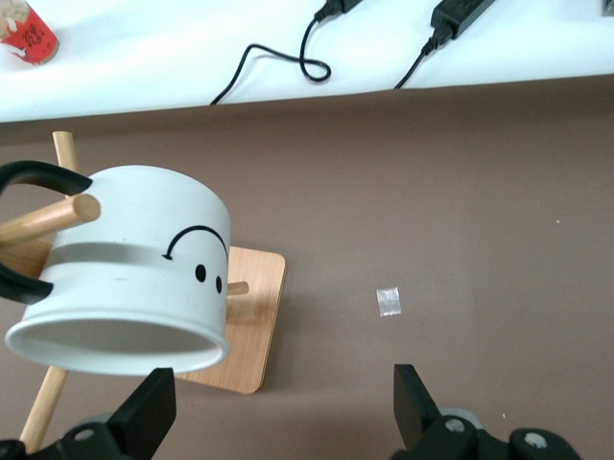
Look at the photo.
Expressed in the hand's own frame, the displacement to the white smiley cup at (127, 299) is 6.3 cm to the left, 3.7 cm up and 1.2 cm back.
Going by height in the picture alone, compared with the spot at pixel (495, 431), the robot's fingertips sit higher.
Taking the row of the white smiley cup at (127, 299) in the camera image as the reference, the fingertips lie below it.
